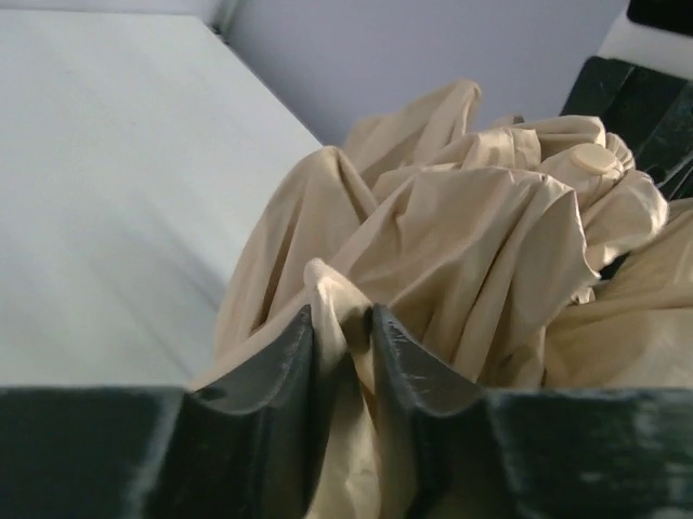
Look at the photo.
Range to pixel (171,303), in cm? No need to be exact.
45 centimetres
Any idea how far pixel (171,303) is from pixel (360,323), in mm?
370 millimetres
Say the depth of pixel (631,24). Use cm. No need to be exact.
20 centimetres
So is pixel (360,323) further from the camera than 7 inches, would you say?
no
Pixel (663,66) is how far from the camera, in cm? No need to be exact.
19 centimetres
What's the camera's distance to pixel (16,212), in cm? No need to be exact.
41 centimetres
